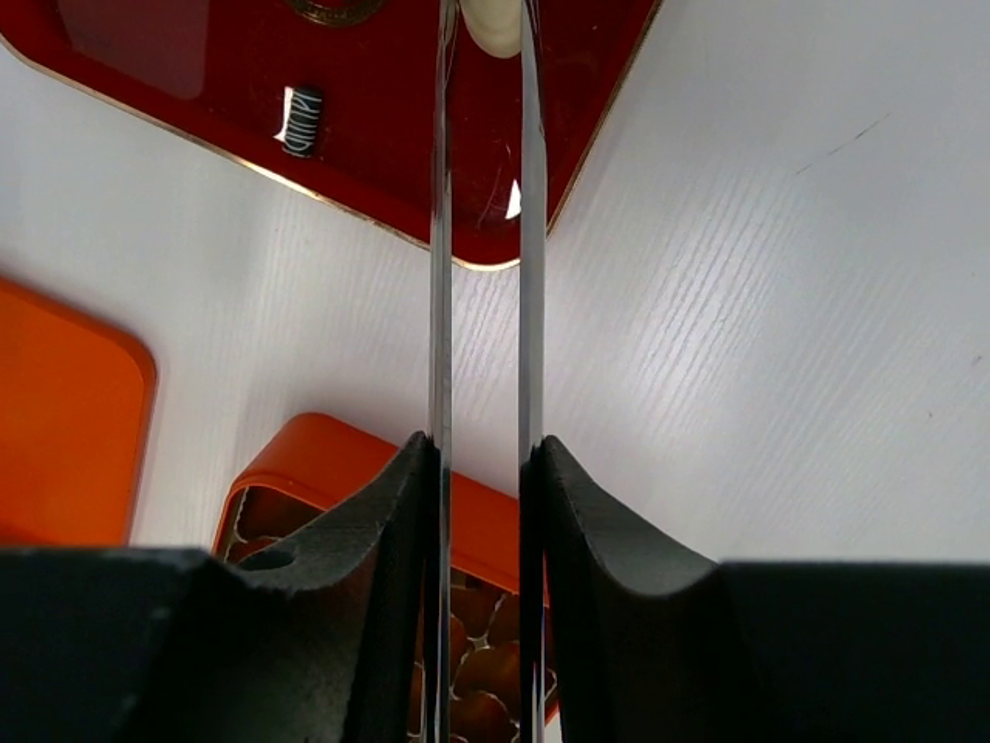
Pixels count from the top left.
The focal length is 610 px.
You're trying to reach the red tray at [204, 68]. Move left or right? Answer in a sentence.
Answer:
Relative to my fingers, the red tray at [204, 68] is on my left.
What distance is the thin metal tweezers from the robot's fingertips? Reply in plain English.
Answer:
Distance from the fingertips to the thin metal tweezers: 0.029 m.
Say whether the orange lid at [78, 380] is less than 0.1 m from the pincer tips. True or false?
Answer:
False.
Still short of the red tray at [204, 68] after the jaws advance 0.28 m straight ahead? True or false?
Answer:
False.
